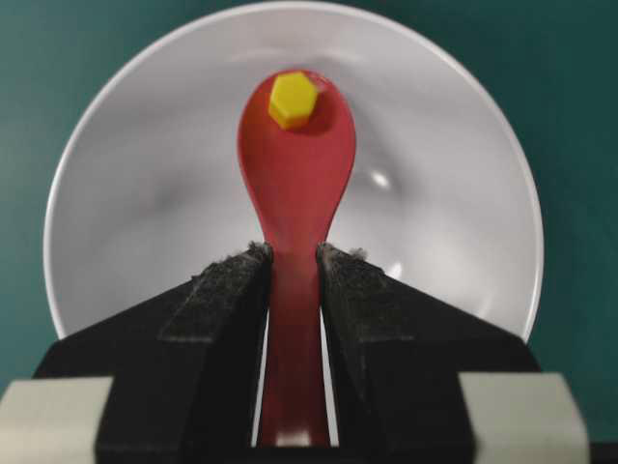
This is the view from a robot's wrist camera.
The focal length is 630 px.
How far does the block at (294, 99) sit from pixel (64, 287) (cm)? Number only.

9.1

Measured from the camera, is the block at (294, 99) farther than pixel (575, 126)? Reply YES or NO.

NO

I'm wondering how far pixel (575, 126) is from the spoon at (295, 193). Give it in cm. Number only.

15.0

